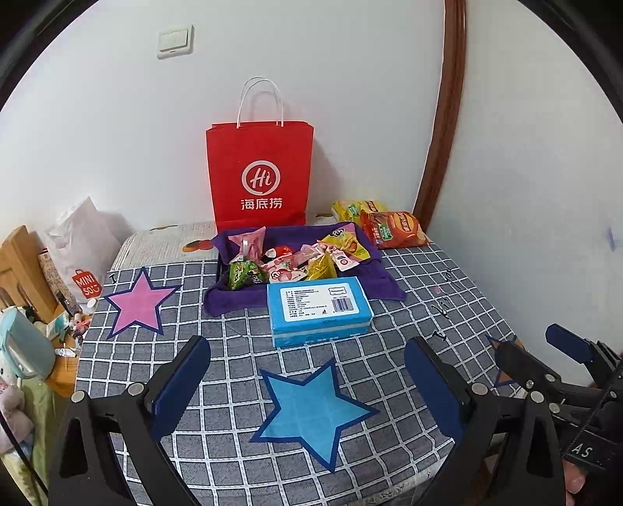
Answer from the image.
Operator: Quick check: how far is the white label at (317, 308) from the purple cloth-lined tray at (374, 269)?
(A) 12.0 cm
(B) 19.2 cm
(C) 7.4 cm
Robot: (B) 19.2 cm
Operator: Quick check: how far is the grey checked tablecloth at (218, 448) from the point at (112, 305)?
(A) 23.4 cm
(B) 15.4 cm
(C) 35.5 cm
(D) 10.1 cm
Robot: (C) 35.5 cm
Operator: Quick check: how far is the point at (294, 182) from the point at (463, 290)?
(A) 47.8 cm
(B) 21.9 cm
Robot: (A) 47.8 cm
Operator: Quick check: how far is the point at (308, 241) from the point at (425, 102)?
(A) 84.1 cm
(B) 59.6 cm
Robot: (B) 59.6 cm
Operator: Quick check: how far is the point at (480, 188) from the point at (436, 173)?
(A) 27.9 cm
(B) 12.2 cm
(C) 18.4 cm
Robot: (C) 18.4 cm
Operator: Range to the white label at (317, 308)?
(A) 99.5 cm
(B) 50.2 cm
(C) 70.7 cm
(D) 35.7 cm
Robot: (D) 35.7 cm
